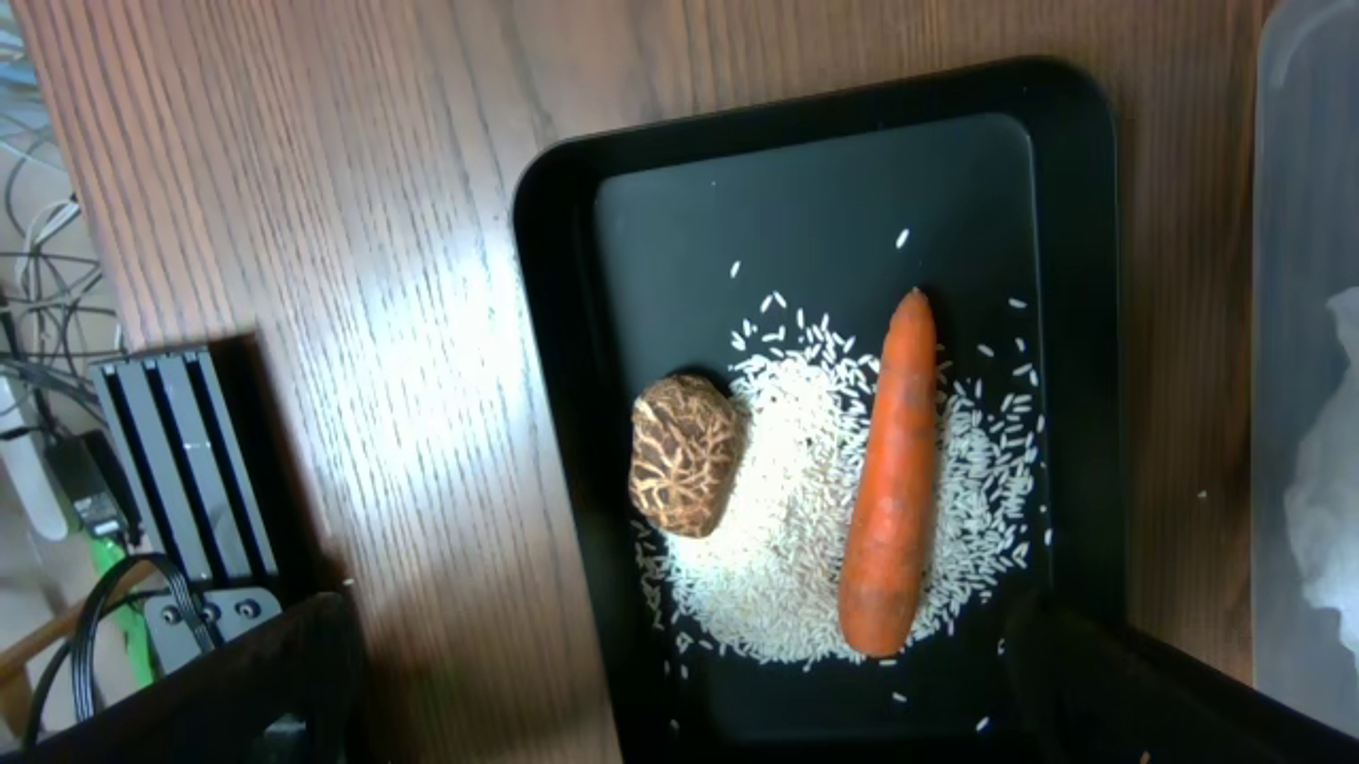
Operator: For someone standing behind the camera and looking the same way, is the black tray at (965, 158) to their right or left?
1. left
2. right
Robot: 2
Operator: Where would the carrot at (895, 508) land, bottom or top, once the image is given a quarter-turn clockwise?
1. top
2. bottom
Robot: 2
